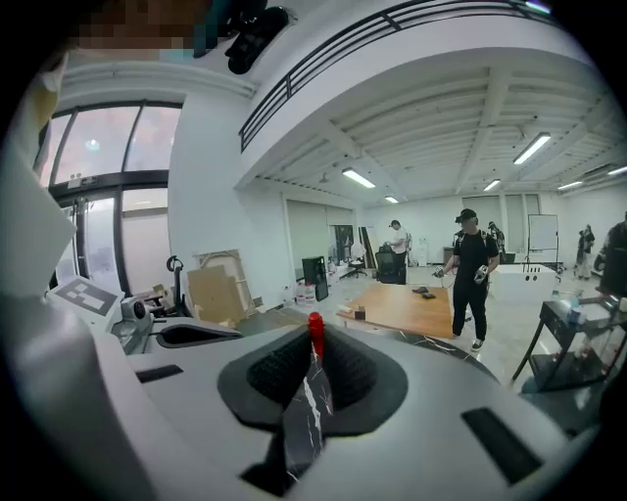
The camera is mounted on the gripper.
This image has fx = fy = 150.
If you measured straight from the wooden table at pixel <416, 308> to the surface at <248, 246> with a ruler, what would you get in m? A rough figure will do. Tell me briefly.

About 3.0 m apart.

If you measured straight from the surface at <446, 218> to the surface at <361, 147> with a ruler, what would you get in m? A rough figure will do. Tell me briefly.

About 4.5 m apart.

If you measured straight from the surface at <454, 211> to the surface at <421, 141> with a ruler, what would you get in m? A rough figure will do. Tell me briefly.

About 4.0 m apart.

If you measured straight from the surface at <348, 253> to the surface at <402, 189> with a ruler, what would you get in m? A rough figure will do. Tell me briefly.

About 3.0 m apart.

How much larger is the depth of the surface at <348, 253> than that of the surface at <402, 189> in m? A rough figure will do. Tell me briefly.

The surface at <348, 253> sits 1.3 m further back.

